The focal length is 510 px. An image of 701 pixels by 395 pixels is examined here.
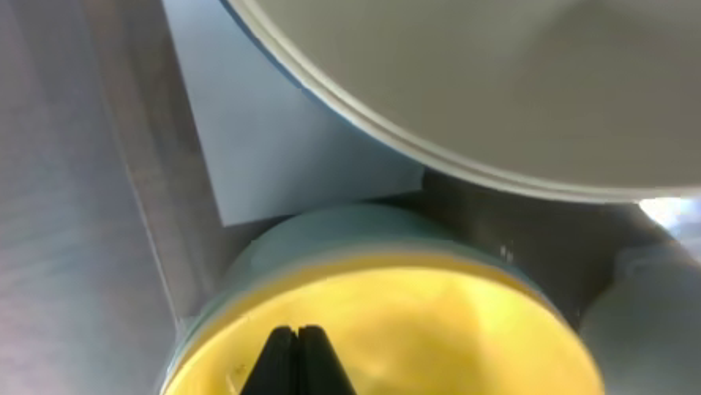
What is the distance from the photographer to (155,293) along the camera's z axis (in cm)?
19.3

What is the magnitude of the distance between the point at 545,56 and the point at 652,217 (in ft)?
0.33

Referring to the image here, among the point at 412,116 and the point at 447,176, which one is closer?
the point at 412,116

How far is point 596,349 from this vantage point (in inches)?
7.63

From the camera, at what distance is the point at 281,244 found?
0.558 feet

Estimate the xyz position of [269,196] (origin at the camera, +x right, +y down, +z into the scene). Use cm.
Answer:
(-2.9, 0.0, 18.1)

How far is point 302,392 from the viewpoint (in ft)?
0.23

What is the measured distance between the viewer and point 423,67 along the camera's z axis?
0.413 feet

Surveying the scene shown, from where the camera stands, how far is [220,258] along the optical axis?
190mm

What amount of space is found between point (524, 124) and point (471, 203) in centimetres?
6.7

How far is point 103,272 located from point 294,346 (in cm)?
13.2

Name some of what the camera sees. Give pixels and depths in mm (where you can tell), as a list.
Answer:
- yellow bowl [460, 345]
- pale bowl [509, 29]: 143 mm

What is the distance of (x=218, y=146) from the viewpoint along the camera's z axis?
0.560 feet

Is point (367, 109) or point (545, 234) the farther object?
point (545, 234)

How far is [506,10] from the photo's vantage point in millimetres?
143

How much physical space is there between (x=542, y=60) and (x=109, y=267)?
16.1 centimetres

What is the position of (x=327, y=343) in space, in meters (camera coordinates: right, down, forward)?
(-0.004, 0.024, 0.085)

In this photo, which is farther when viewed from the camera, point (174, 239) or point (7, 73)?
point (174, 239)
